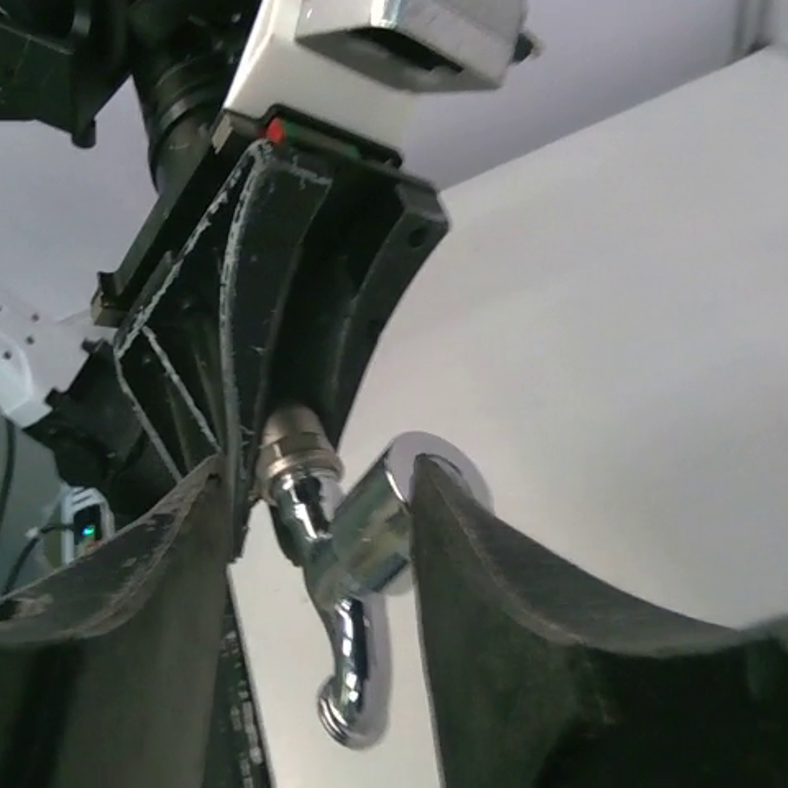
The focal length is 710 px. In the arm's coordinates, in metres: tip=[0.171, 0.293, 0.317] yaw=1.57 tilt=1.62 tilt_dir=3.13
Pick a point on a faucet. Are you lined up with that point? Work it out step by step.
Faucet: at (345, 532)
Where the gripper would land, going straight down: (362, 546)
Gap right in the picture ≈ -0.003 m
Gap up in the picture ≈ 0.003 m
Picture right, in the arm's axes = (cos(yaw), sin(yaw)) = (cos(1.57), sin(1.57)) = (0.001, 1.000)
Picture up, in the arm's axes = (-sin(yaw), cos(yaw)) = (-1.000, 0.001)
Move = gap right × picture right + gap up × picture up = -0.003 × (0.001, 1.000) + 0.003 × (-1.000, 0.001) = (-0.003, -0.003) m
Goal = tip + move = (0.171, 0.293) + (-0.003, -0.003) = (0.168, 0.290) m
Length of the move = √((-0.003)² + (-0.003)²) = 0.004 m
Lined up (within 0.02 m)? 0.004 < 0.02, so yes
